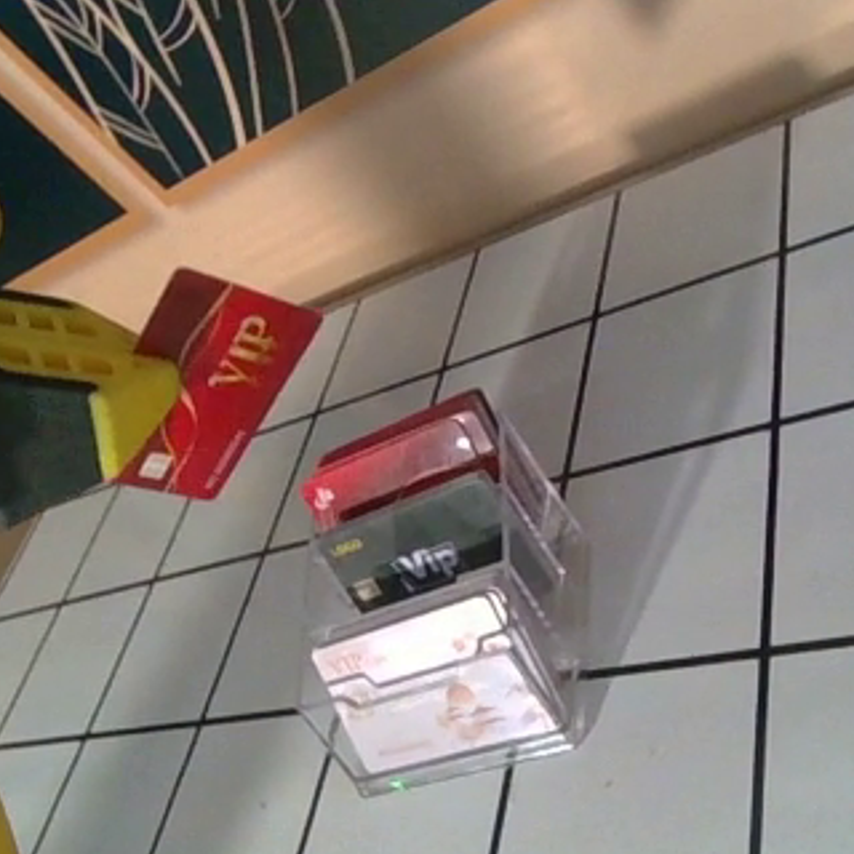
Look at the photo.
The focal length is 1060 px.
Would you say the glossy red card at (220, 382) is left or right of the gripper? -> Left.
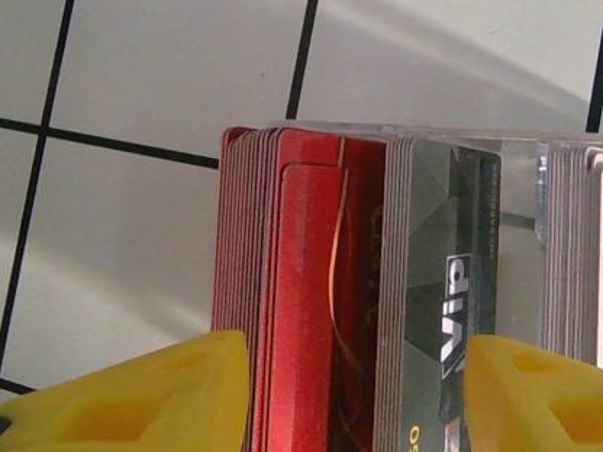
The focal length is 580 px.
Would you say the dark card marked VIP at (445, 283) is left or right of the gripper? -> Right.
